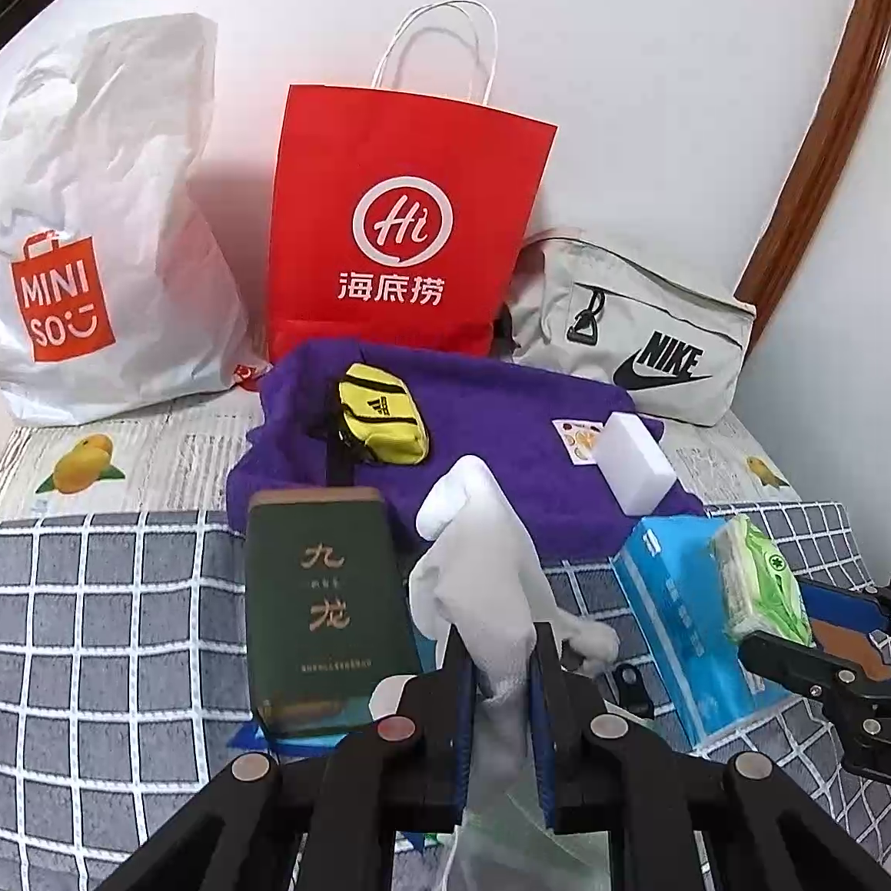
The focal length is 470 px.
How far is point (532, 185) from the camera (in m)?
0.34
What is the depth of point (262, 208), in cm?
36.5
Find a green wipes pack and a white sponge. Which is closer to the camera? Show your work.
Green wipes pack: pixel (759, 584), depth: about 17.4 cm
White sponge: pixel (640, 477), depth: about 38.0 cm
Compare the depths: 17.4 < 38.0
Closer to the camera: green wipes pack
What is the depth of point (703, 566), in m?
0.30
